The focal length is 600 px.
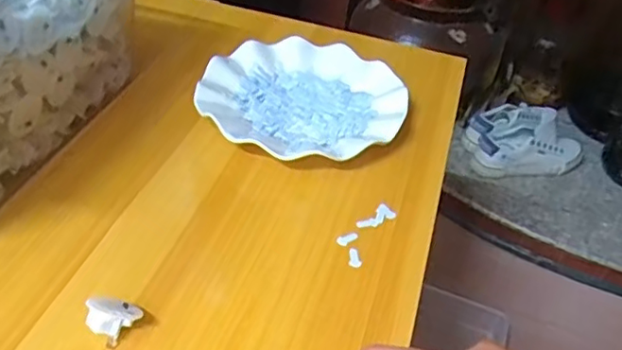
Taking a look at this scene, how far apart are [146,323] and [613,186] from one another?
115.1cm

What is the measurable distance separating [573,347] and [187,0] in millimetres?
824

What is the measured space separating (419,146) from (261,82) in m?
0.161

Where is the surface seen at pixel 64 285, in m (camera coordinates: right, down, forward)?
(-0.159, 0.071, 0.388)

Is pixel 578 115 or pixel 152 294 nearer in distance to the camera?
pixel 152 294

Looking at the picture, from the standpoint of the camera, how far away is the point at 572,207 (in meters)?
1.213

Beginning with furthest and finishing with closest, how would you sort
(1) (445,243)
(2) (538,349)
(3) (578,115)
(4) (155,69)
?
1. (3) (578,115)
2. (1) (445,243)
3. (2) (538,349)
4. (4) (155,69)

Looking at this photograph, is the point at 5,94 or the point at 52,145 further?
the point at 52,145

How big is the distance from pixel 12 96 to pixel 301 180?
0.717 ft

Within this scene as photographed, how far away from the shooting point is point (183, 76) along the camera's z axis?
56.0cm

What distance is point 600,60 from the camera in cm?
139.6

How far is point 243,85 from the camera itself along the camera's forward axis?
56.6cm

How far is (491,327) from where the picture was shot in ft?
3.283

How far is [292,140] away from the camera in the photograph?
51.6 cm

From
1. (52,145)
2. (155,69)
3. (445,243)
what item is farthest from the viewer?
(445,243)

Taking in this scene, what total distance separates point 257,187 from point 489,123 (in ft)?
2.892

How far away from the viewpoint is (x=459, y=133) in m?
1.343

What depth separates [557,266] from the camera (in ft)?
3.725

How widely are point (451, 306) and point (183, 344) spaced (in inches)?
28.48

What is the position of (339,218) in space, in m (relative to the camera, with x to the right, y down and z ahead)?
(0.022, 0.033, 0.458)

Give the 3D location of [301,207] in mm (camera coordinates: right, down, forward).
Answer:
(-8, 25, 467)

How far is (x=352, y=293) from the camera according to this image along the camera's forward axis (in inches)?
16.19

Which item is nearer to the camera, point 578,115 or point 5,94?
point 5,94
